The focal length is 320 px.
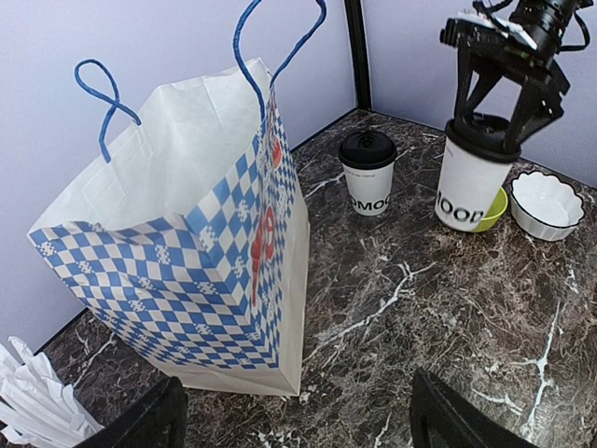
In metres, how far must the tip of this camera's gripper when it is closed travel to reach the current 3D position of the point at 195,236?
0.092

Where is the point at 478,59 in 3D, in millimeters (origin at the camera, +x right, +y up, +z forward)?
(199, 176, 268)

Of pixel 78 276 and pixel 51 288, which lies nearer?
pixel 78 276

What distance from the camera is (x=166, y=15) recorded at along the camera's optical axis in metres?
0.415

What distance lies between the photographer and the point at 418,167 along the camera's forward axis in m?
0.579

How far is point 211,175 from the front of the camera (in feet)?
1.445

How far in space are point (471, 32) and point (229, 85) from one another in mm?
269

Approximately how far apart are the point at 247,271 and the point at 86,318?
1.467ft

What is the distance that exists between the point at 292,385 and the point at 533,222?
406mm

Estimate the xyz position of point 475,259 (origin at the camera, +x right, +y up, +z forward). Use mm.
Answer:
(265, -50, 406)

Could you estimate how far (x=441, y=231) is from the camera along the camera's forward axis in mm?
458

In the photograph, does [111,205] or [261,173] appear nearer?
[261,173]

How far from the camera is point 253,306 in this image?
214mm

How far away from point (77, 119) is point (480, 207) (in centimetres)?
55.7

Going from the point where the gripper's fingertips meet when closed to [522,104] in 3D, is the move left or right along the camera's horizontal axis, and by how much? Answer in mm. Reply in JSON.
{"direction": "right", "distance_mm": 208}

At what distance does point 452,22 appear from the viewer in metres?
0.201

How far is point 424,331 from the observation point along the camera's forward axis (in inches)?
13.87

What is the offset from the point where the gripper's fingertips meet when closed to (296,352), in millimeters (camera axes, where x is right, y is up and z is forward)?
(4, -87, 244)

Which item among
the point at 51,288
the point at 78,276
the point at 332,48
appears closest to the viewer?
the point at 78,276

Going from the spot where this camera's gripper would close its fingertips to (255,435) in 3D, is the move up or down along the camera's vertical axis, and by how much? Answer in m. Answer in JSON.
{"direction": "down", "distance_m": 0.180}

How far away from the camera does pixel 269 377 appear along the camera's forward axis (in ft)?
0.921

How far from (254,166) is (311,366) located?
26.3cm

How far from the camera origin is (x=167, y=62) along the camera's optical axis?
0.455 m

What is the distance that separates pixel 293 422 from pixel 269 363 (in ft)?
0.385

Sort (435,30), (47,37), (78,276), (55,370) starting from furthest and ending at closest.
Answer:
(435,30), (55,370), (47,37), (78,276)

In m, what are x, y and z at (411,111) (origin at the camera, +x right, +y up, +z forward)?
(0.320, 0.300, 0.769)
